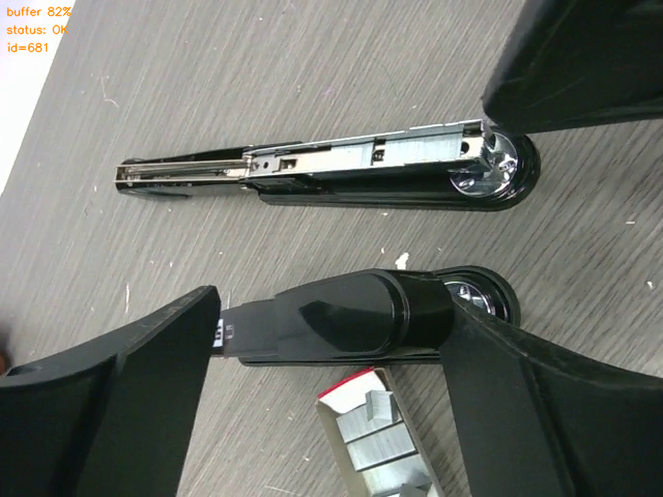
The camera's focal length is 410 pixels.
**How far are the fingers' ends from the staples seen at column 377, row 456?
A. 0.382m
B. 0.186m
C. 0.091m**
C

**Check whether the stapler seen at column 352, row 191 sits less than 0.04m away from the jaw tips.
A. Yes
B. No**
B

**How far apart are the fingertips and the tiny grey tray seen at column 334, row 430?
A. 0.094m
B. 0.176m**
A

